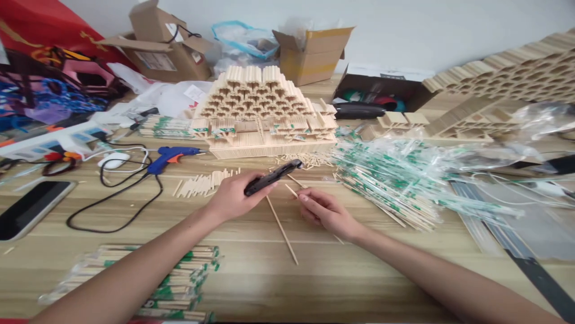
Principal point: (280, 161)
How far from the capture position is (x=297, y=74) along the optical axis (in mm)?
774

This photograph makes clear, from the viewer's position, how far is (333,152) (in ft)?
1.502

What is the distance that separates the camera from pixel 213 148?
15.09 inches

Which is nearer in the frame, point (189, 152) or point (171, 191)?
point (171, 191)

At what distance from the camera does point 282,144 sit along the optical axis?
1.304ft

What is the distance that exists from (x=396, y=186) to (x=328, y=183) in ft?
0.564

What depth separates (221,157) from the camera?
41.9 cm

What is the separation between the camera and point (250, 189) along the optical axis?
0.846 ft

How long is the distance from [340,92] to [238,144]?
0.682m

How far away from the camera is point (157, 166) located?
0.399 m

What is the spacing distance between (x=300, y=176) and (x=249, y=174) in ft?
0.553

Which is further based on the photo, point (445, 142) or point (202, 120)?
point (445, 142)

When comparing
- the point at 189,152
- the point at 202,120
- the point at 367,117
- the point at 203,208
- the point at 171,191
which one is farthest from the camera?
the point at 367,117

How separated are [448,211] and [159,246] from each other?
0.621 m

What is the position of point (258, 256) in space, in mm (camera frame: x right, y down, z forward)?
(-42, 243, 275)

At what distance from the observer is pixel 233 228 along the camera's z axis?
0.311m

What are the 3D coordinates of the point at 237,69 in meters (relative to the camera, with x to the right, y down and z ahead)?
(-0.066, -0.185, 0.218)

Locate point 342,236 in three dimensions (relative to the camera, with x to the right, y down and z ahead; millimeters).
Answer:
(102, 166, 237)

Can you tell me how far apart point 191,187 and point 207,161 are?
11.0 cm

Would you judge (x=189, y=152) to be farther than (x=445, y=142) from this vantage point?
No

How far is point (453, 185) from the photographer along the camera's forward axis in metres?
0.436

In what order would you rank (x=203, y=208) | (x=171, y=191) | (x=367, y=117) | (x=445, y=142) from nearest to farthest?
(x=203, y=208) < (x=171, y=191) < (x=445, y=142) < (x=367, y=117)

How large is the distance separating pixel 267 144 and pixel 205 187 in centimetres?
22.2
